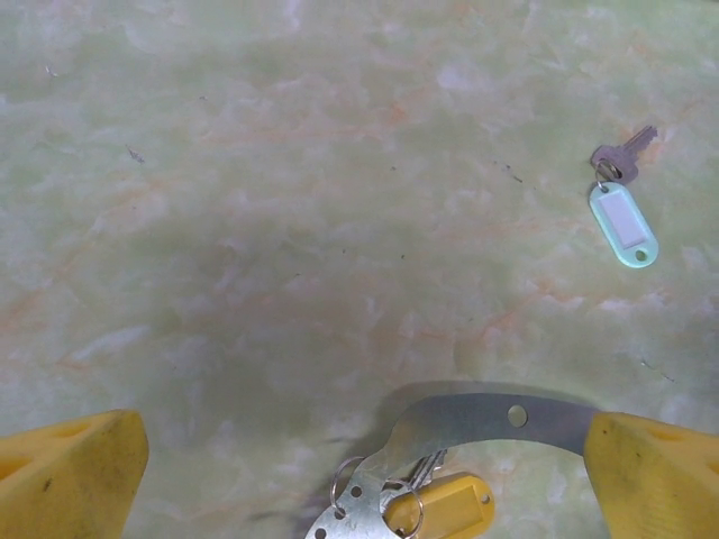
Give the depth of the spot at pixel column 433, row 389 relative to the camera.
Roughly 7.7 inches from the viewpoint.
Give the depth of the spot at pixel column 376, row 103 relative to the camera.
Roughly 9.3 inches from the viewpoint.
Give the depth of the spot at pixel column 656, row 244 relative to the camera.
Roughly 9.0 inches from the viewpoint.
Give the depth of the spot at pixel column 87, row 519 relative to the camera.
Roughly 3.0 inches from the viewpoint.
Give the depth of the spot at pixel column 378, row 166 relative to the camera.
Roughly 8.9 inches from the viewpoint.
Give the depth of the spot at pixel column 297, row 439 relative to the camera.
Roughly 7.2 inches from the viewpoint.
